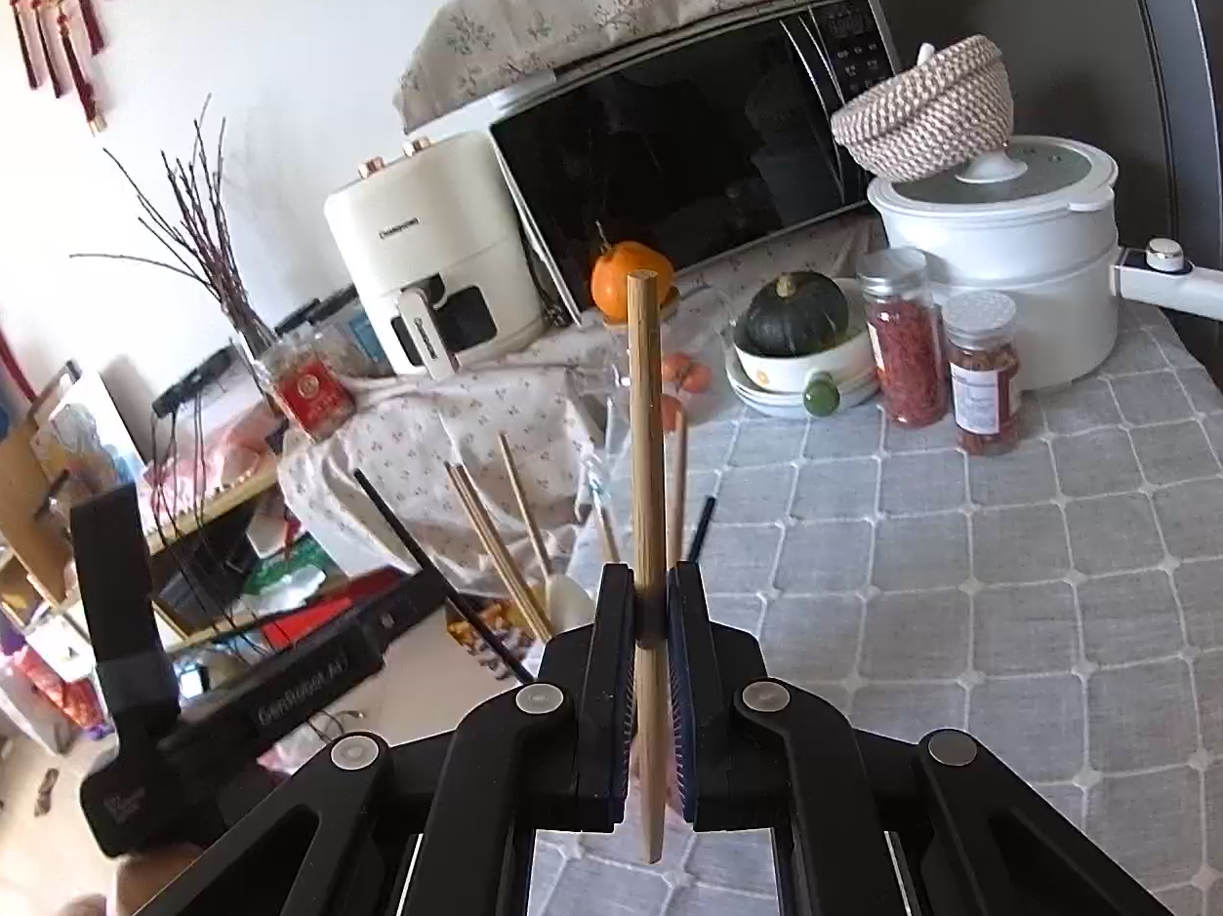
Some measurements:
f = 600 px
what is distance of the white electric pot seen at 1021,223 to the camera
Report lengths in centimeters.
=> 35.6 cm
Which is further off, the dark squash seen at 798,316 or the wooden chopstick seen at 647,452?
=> the dark squash
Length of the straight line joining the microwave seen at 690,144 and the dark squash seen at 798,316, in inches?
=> 9.0 in
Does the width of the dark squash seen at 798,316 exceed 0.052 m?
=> yes
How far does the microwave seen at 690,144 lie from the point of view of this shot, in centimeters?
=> 58.7 cm
